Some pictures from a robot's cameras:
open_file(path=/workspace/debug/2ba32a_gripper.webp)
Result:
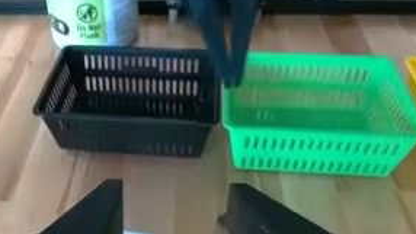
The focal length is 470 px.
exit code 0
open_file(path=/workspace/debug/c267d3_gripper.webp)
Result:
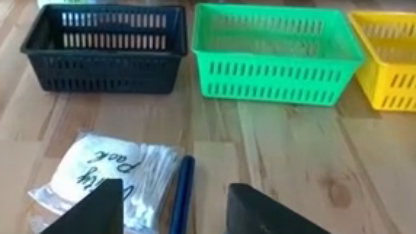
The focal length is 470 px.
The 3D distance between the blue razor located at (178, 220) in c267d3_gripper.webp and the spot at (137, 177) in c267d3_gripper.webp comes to 44 mm.
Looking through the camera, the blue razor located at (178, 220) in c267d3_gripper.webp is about 334 mm away.
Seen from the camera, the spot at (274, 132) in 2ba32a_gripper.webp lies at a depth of 380 mm.
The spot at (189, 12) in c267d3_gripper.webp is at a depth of 653 mm.
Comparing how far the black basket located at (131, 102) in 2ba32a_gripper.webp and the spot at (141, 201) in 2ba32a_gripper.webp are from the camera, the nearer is the spot at (141, 201) in 2ba32a_gripper.webp.
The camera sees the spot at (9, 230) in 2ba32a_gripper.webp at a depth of 353 mm.
